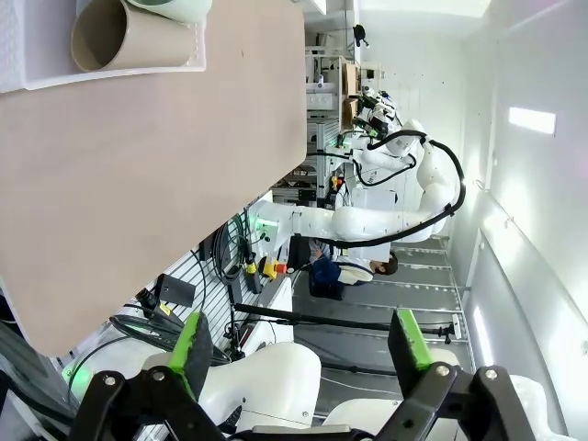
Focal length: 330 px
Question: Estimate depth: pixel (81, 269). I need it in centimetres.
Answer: About 33.6 centimeters.

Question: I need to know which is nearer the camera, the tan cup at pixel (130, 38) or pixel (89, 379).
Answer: The tan cup at pixel (130, 38).

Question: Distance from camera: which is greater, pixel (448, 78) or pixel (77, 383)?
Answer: Pixel (448, 78).

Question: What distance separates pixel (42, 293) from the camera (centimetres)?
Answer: About 27.9 centimeters.

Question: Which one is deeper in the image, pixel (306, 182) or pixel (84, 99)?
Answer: Pixel (306, 182).

